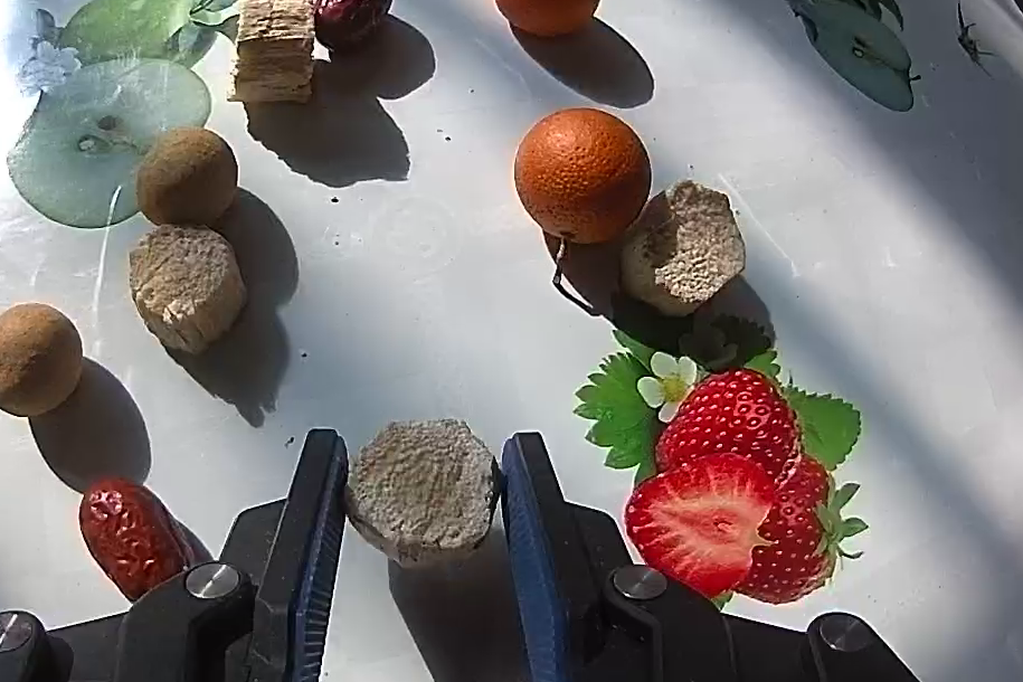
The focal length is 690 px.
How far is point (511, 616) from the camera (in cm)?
13.3
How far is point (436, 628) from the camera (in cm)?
13.1
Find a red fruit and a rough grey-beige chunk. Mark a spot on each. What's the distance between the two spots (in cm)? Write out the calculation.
Red fruit: at (693, 521), depth ≈ 14.4 cm
Rough grey-beige chunk: at (419, 481), depth ≈ 11.2 cm
Gap in the image plane ≈ 6.7 cm
Depth gap = 14.4 − 11.2 = 3.2 cm
Total distance = √(gap in the image plane² + depth gap²) = √(6.7² + 3.2²) = 7.4 cm
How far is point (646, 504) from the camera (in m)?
0.145
